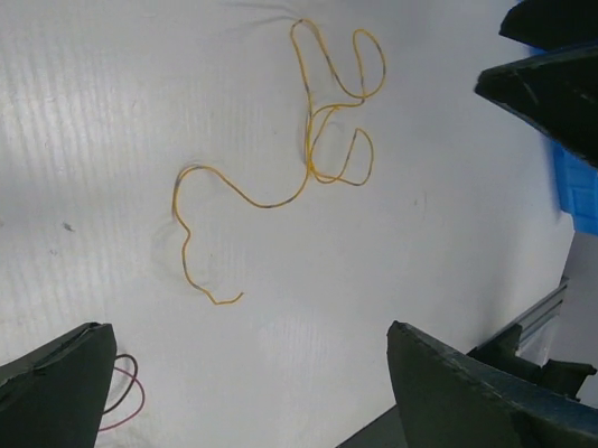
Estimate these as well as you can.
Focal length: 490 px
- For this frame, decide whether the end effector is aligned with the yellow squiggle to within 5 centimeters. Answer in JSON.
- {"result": false}
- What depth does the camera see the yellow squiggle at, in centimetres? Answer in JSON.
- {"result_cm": 32.3}
